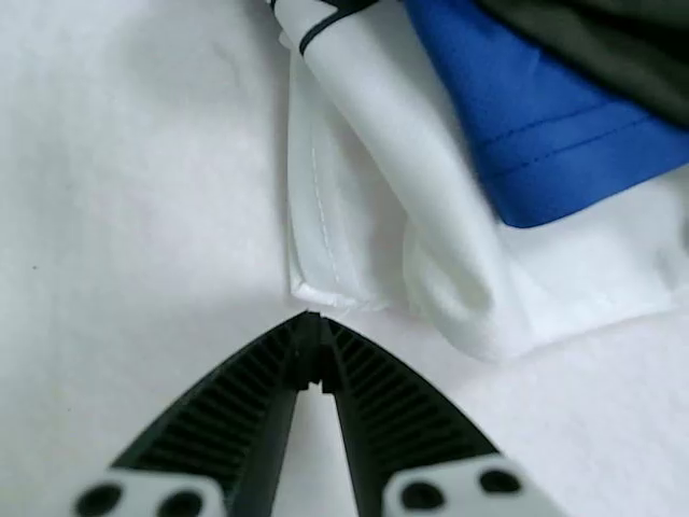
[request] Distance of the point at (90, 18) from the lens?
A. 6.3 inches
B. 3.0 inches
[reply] A
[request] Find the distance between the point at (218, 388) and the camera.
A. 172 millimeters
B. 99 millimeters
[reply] B
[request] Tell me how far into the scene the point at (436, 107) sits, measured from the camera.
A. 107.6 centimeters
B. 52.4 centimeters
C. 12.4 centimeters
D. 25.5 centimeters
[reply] C
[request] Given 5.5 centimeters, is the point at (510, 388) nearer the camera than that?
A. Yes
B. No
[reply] B
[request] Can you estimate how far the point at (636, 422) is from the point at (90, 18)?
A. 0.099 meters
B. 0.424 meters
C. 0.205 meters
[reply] C
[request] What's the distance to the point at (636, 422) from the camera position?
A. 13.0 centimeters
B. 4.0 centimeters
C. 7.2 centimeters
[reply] A
